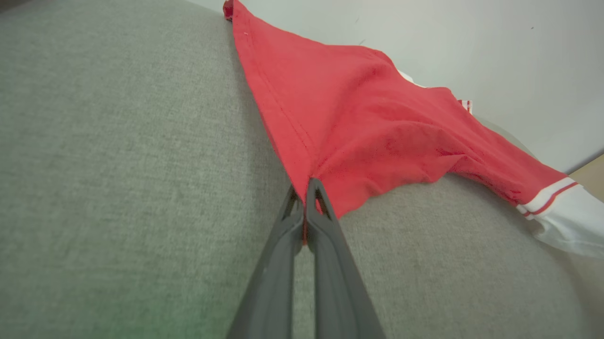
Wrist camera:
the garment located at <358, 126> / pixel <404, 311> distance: 12.2 cm.
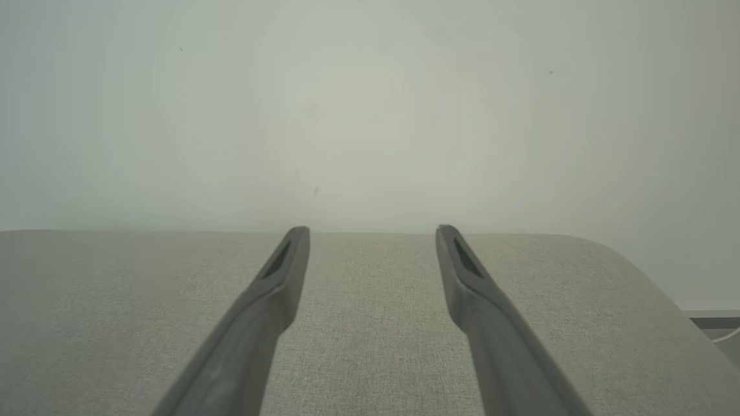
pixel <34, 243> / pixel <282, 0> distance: 44.1 cm.
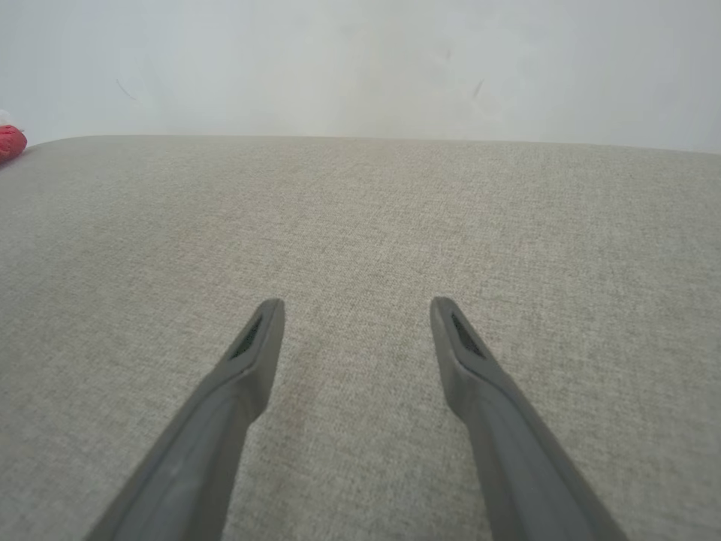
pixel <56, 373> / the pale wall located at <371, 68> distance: 40.5 cm.
